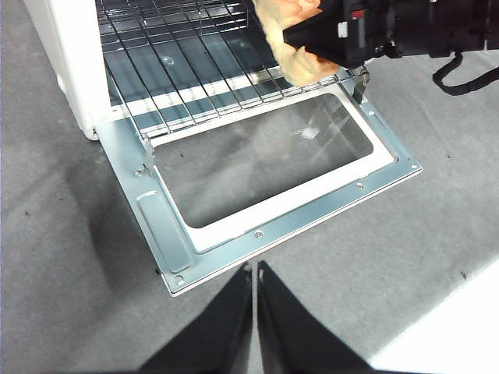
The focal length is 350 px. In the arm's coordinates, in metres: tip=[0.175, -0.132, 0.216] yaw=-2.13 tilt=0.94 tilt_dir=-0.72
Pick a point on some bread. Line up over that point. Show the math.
Bread: at (302, 66)
Going straight down, the gripper lands at: (203, 352)
Offset right in the picture ≈ 0.061 m
Offset up in the picture ≈ 0.222 m
Picture right, in the arm's axes = (cos(yaw), sin(yaw)) = (cos(-2.13), sin(-2.13)) = (-0.531, -0.848)
Picture up, in the arm's axes = (-sin(yaw), cos(yaw)) = (0.848, -0.531)
Move = offset right × picture right + offset up × picture up = 0.061 × (-0.531, -0.848) + 0.222 × (0.848, -0.531) = (0.156, -0.170) m
Goal = tip + move = (0.175, -0.132) + (0.156, -0.170) = (0.331, -0.302) m
Length of the move = √(0.156² + (-0.170)²) = 0.231 m
Lined up to begin with (within 0.02 m)? 0.231 ≥ 0.02, so no
